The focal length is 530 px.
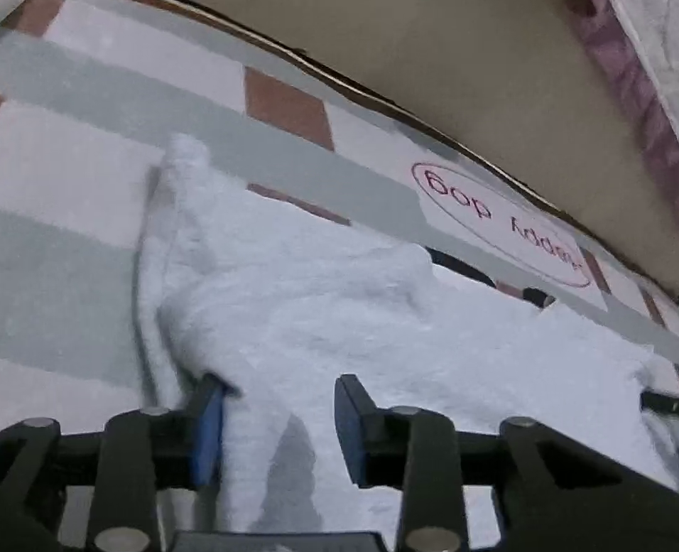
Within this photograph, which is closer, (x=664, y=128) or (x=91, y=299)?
(x=91, y=299)

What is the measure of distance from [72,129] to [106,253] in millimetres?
73

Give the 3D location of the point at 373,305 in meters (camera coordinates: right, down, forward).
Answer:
(0.016, 0.013, 0.239)

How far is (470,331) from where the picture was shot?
0.927 feet

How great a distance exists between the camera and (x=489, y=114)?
490mm

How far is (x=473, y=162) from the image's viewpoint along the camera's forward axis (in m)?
0.509

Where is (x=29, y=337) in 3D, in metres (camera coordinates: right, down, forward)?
(-0.103, 0.021, 0.154)

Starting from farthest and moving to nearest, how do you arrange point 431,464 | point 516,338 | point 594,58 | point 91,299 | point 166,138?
point 594,58
point 516,338
point 166,138
point 91,299
point 431,464

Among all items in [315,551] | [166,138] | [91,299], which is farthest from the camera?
[166,138]

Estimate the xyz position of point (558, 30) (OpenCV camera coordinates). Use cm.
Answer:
(20.9, -22.2, 42.2)

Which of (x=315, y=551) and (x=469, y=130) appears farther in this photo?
(x=469, y=130)

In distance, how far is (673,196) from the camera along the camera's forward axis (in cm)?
59.1

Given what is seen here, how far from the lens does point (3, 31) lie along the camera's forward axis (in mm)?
226

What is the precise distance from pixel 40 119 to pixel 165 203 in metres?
0.078

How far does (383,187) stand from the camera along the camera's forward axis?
360 mm

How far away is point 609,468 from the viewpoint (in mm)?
78

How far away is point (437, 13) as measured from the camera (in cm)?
40.5

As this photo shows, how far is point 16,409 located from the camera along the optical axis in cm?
13.8

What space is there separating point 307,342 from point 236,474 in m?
0.065

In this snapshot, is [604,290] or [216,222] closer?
[216,222]

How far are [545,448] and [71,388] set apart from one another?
0.466 feet

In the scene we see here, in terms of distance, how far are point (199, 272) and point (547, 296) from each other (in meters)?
0.317

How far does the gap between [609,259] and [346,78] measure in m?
0.429
